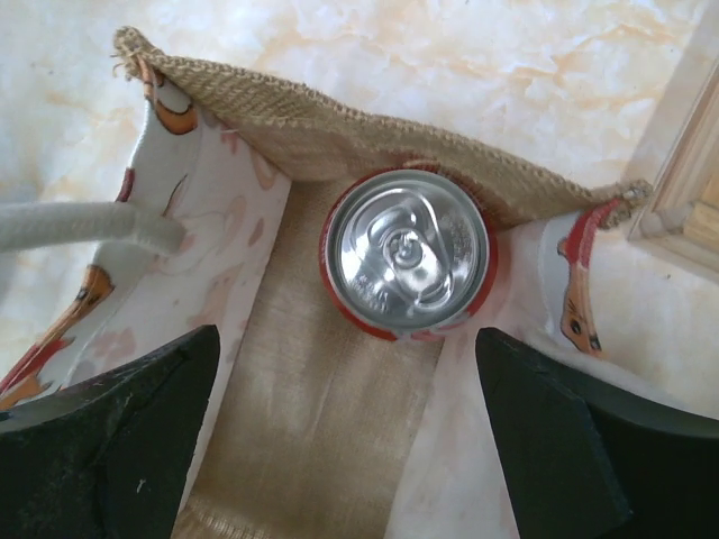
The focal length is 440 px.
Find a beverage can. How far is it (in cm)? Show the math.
Location: (408, 244)
Opposite edges: (319, 253), (495, 253)
Span in the image = 495 − 319 = 176 px
True span ≈ 5.9 cm
Distance from the camera = focal length × true span / span in the image = 440 × 5.9 / 176 = 14.8 cm
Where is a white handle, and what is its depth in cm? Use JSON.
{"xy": [48, 224], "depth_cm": 10.1}
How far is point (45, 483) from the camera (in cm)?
6.5
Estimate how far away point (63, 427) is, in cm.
6.9
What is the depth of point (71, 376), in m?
0.14
